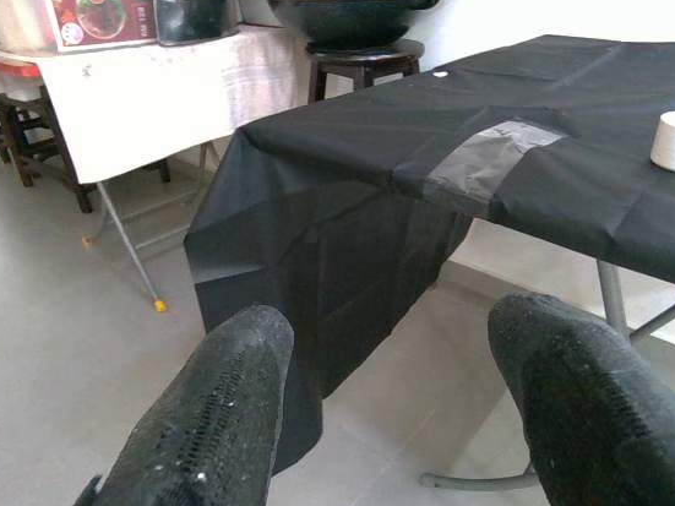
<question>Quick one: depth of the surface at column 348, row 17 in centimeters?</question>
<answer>Around 98.4 cm</answer>
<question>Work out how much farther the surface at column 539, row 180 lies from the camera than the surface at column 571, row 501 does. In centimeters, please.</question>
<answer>Around 30.6 cm</answer>
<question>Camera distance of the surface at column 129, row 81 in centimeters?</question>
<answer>Around 100.9 cm</answer>
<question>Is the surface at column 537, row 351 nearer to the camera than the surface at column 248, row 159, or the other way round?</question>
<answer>The surface at column 537, row 351</answer>
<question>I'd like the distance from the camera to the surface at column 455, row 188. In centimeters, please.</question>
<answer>Around 38.3 cm</answer>
